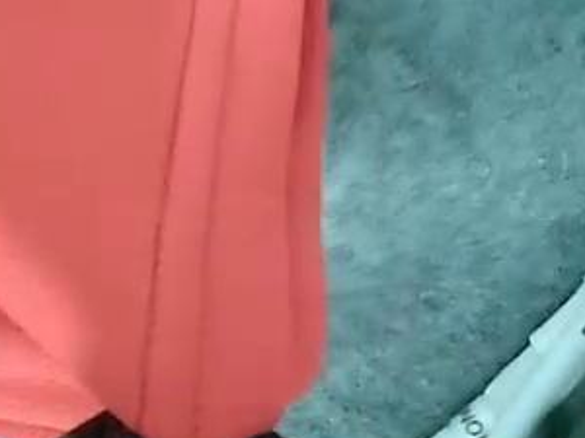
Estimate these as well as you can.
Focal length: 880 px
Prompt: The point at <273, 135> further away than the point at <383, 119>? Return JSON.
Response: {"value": false}

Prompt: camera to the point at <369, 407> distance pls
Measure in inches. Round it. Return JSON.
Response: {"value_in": 8}

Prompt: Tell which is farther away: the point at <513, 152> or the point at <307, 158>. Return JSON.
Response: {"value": "point at <513, 152>"}

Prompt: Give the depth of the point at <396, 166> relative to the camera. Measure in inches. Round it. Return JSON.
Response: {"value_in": 8}

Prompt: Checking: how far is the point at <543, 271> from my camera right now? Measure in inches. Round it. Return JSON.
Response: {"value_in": 8}

